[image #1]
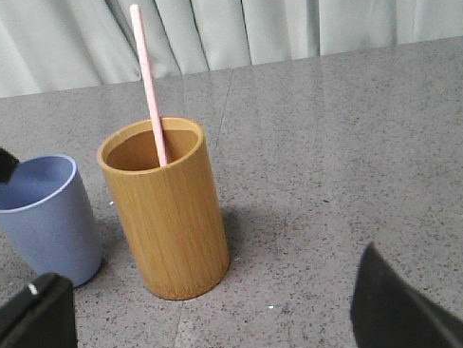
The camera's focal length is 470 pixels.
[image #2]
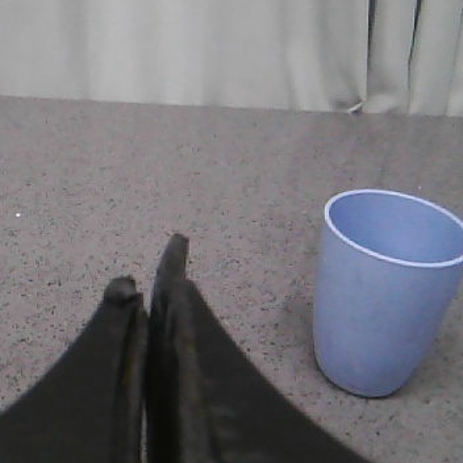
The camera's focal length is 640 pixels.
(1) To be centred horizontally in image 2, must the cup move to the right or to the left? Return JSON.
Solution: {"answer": "left"}
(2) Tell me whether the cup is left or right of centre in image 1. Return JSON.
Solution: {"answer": "left"}
